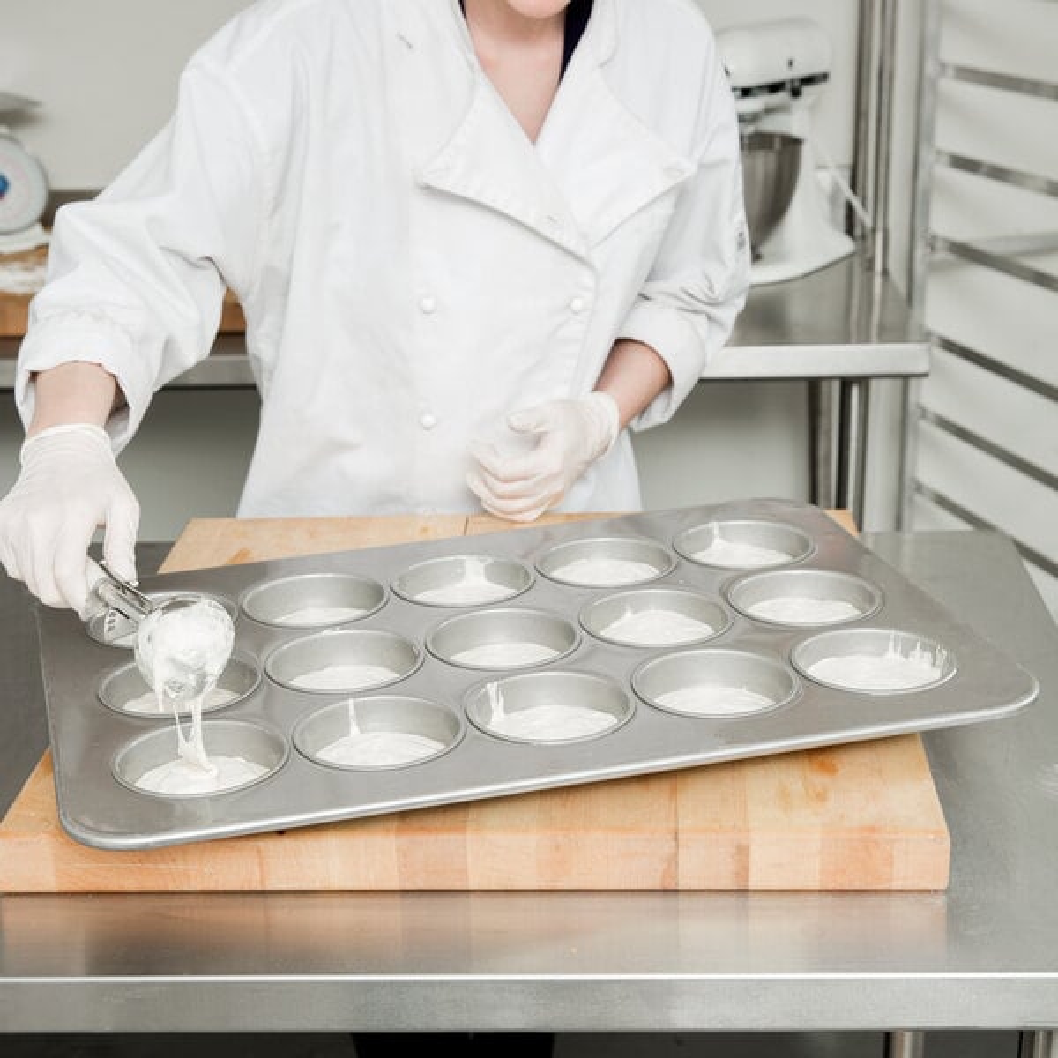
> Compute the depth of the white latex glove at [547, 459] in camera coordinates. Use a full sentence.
In this image, the depth of the white latex glove at [547, 459] is roughly 191.6 cm.
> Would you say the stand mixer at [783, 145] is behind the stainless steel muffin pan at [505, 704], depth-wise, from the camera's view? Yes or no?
yes
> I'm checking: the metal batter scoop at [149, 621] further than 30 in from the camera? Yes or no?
yes
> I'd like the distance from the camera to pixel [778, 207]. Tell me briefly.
Pixel [778, 207] sits 275.6 cm from the camera.
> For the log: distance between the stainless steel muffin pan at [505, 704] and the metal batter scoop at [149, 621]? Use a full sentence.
distance from the stainless steel muffin pan at [505, 704] to the metal batter scoop at [149, 621] is roughly 24.4 cm
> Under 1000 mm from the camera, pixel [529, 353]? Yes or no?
no
